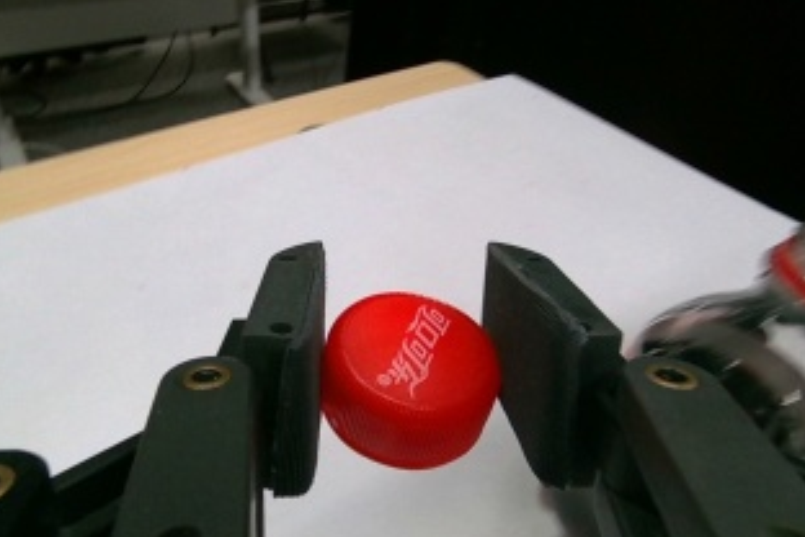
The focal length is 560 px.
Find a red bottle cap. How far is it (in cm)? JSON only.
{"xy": [411, 378], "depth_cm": 9.1}
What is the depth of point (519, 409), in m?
0.093
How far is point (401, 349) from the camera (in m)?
0.095
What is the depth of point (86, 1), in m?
1.402
